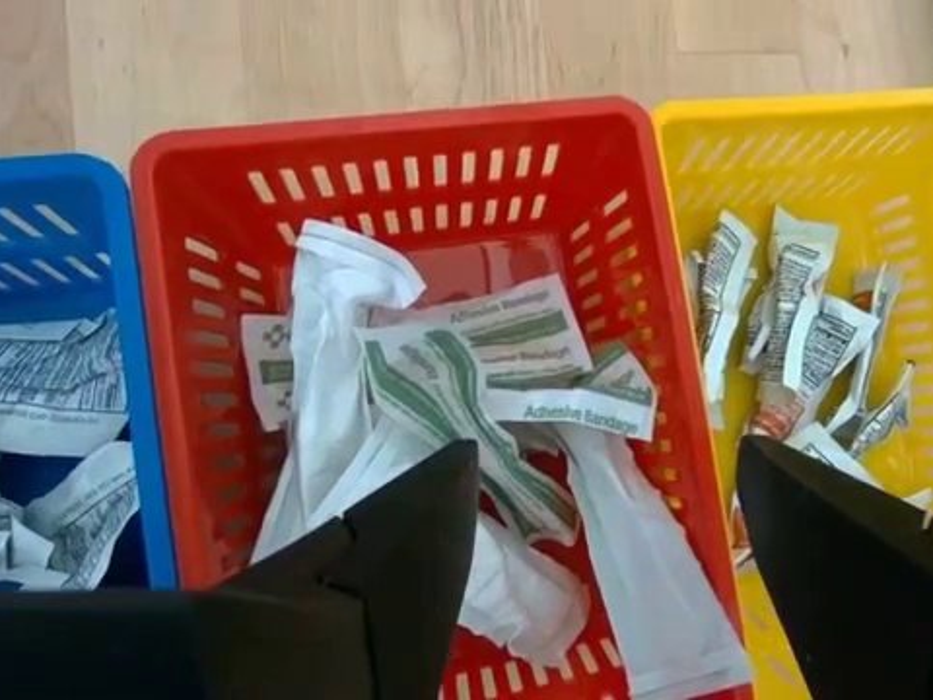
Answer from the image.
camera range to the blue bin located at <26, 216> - 13.4cm
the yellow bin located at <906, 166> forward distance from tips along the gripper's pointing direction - 10.5cm
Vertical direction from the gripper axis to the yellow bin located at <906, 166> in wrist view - Up
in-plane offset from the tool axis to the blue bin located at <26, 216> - Left 12.2cm and up 3.7cm
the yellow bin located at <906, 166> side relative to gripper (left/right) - Right
